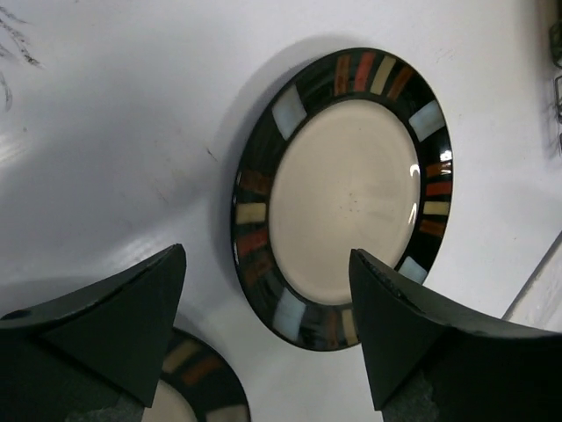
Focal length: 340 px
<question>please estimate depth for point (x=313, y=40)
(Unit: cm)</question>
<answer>23.4 centimetres</answer>
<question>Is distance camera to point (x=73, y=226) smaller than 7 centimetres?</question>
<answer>no</answer>
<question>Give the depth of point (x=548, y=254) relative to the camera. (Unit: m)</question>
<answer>0.547 metres</answer>
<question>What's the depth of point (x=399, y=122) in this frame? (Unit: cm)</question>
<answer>27.6 centimetres</answer>
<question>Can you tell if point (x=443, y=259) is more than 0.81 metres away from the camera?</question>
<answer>no</answer>
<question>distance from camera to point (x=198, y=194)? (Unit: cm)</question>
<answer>20.9 centimetres</answer>
